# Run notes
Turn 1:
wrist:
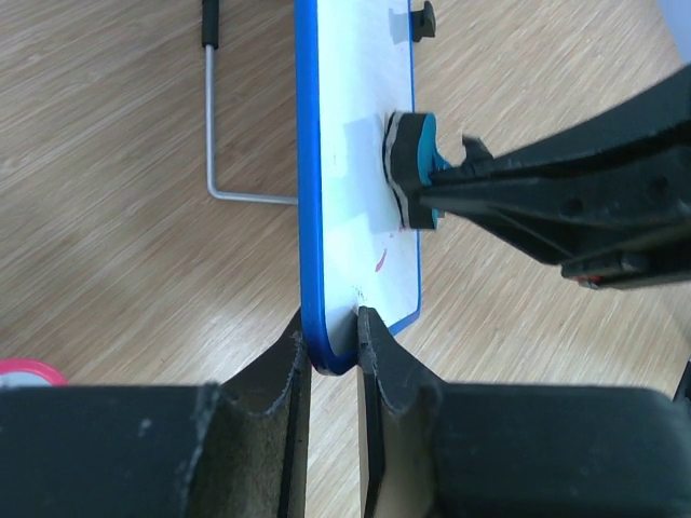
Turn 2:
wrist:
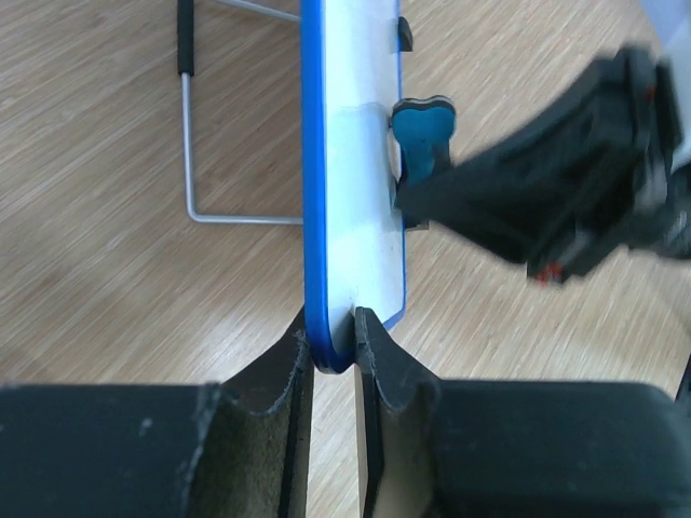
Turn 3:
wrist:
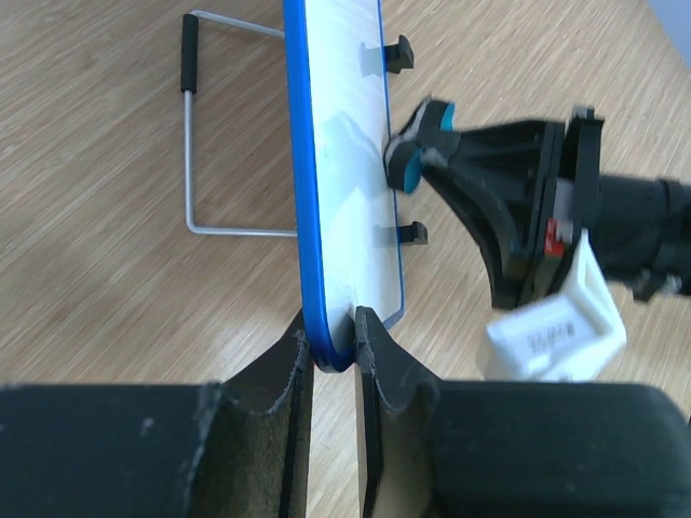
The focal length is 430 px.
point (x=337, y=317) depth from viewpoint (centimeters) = 12.7
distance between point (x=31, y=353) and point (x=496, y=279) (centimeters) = 25.5
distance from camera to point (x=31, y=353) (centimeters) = 22.7
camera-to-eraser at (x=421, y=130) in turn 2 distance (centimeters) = 22.8
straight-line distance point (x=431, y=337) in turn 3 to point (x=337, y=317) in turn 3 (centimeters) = 23.0
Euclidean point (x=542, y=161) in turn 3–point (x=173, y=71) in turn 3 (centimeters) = 23.7
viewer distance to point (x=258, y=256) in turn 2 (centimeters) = 28.1
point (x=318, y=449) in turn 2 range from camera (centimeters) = 28.7
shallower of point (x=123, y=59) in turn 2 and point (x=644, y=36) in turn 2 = point (x=123, y=59) in turn 2
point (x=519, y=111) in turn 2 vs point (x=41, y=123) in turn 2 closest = point (x=41, y=123) in turn 2
